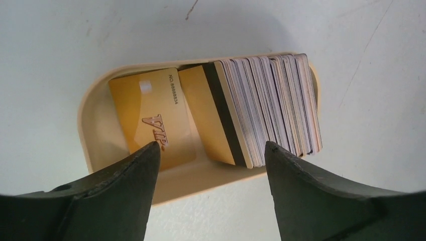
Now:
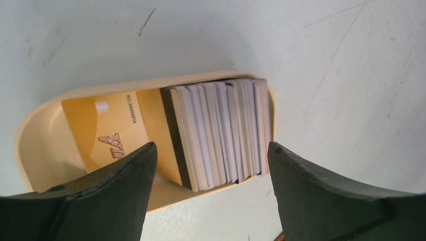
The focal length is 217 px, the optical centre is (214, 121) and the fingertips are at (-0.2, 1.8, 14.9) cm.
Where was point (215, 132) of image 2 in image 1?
[264, 107]
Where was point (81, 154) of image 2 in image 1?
[124, 136]
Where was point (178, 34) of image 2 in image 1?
[220, 20]
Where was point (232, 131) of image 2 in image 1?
[280, 106]
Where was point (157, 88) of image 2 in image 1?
[202, 63]
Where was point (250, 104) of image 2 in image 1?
[295, 79]
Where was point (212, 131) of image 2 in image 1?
[261, 105]
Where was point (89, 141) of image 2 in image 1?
[133, 123]
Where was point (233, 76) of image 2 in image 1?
[275, 54]
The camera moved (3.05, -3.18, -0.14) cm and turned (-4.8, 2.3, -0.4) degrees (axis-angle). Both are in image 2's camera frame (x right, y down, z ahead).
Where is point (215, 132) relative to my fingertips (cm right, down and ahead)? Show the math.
Same point in image 1: (264, 107)
Lens distortion: small
Without the rotation = (264, 107) rotated by (4.8, -2.3, 0.4) degrees = (255, 89)
Disparity in y = 89 − 132 = -43 px
Pixels from centre = 89 − 121 = -32 px
Depth = (focal length × move down − pixels from centre × move ahead) ÷ disparity = (217 × (-3.18) − (-32) × (-0.14)) ÷ (-43) = (-690.06 − 4.48) ÷ (-43) = -694.54 ÷ (-43) = 16.2 cm
Right of the camera = (x − centre x) × depth ÷ focal length = (215 − 214) × 16.2 ÷ 217 = 0.1 cm
Down from the camera = (y − centre y) × depth ÷ focal length = (132 − 121) × 16.2 ÷ 217 = 0.8 cm
Offset = (right, down, depth) − fingertips = (0.1, 0.8, 16.2) − (-0.2, 1.8, 14.9) = (0.3, -1.0, 1.3) cm
Between the fingers? maybe
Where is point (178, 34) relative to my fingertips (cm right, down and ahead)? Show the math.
Same point in image 1: (220, 20)
Lens distortion: small
Without the rotation = (220, 20) rotated by (4.8, -2.3, 0.4) degrees = (212, -3)
Disparity in y = -3 − 34 = -37 px
Pixels from centre = -3 − 121 = -124 px
Depth = (focal length × move down − pixels from centre × move ahead) ÷ disparity = (217 × (-3.18) − (-124) × (-0.14)) ÷ (-37) = (-690.06 − 17.36) ÷ (-37) = -707.42 ÷ (-37) = 19.1 cm
Right of the camera = (x − centre x) × depth ÷ focal length = (178 − 214) × 19.1 ÷ 217 = -3.2 cm
Down from the camera = (y − centre y) × depth ÷ focal length = (34 − 121) × 19.1 ÷ 217 = -7.7 cm
Offset = (right, down, depth) − fingertips = (-3.2, -7.7, 19.1) − (-0.2, 1.8, 14.9) = (-3.0, -9.5, 4.2) cm
Between the fingers? no
